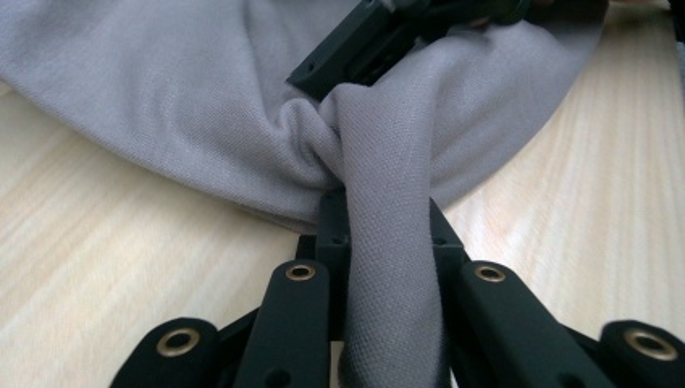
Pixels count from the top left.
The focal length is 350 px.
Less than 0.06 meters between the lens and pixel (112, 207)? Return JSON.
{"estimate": false}
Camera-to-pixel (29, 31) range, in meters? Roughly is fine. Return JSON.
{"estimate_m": 0.09}
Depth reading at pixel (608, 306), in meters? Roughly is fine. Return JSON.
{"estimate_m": 0.11}
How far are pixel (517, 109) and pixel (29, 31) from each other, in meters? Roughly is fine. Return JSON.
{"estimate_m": 0.14}
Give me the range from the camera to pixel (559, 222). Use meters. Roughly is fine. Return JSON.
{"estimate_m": 0.12}
